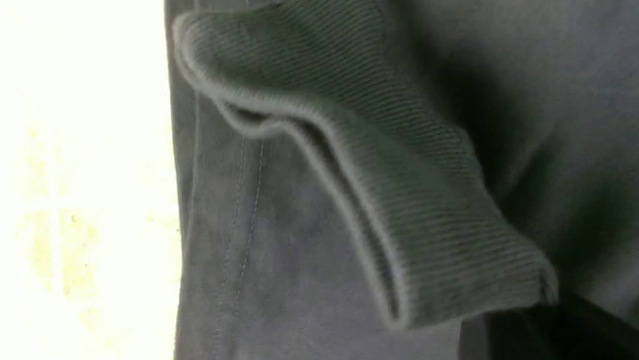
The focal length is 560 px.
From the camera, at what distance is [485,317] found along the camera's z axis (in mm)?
107

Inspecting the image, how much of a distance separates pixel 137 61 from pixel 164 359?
11.4 centimetres

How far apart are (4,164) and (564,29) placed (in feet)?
0.546

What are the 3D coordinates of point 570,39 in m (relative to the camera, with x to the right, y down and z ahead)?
(0.063, -0.035, 0.144)

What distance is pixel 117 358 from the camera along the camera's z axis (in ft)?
0.699

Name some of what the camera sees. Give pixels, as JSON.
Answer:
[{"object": "ribbed cuff", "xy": [356, 154]}]

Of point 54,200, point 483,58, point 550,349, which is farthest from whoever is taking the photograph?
point 54,200

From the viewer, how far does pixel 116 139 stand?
17.6 centimetres

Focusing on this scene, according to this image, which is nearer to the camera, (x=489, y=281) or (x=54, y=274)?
(x=489, y=281)

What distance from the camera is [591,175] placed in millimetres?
153

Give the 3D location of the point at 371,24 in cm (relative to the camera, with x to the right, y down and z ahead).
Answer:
(1.3, -3.8, 13.9)

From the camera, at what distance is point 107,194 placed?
0.184m

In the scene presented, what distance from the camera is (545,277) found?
0.348 ft

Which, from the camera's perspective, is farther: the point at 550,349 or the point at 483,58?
the point at 483,58

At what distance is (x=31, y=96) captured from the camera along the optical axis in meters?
0.168

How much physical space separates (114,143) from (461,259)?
4.74 inches

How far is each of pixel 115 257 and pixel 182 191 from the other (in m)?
0.037

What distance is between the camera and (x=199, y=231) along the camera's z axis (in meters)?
0.185
